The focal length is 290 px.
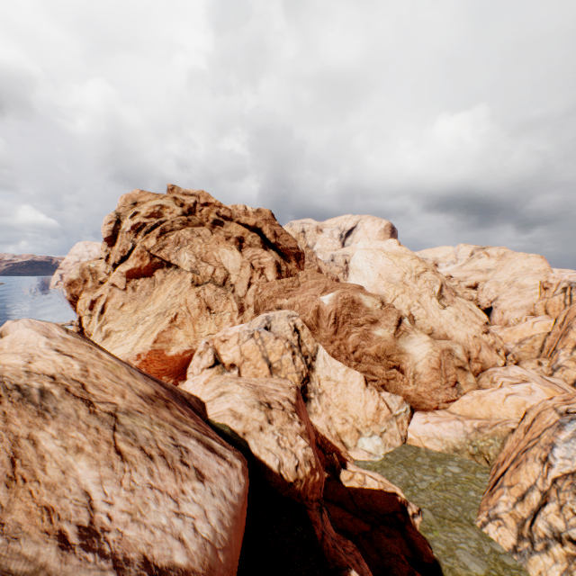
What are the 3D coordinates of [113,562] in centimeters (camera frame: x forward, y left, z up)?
(243, 147, -231)

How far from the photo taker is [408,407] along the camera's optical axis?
28266mm

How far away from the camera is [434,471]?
70.5ft

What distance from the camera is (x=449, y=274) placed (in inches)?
3105

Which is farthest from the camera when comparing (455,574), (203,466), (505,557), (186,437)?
(505,557)

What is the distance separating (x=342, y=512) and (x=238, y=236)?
3660 cm

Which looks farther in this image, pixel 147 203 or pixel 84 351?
pixel 147 203

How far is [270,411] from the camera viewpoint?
8422mm

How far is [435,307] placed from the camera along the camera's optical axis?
34.9m

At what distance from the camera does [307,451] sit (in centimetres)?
737

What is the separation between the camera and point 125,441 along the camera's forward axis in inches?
137

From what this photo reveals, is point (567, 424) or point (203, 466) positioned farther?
point (567, 424)

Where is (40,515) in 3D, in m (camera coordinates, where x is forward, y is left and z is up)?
(2.45, 2.10, -1.93)

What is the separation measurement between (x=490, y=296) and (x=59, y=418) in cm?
7684

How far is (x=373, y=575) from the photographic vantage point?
1245cm

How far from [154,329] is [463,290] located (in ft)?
227

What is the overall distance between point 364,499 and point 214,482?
1651 cm

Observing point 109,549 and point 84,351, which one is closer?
point 109,549

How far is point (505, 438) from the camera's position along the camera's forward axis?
21266mm

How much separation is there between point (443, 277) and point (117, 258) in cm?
4510

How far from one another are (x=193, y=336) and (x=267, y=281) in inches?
538

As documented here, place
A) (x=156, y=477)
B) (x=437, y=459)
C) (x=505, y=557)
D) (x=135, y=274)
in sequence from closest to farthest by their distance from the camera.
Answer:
1. (x=156, y=477)
2. (x=505, y=557)
3. (x=437, y=459)
4. (x=135, y=274)

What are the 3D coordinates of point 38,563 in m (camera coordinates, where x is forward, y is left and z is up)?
(2.16, 1.87, -2.07)
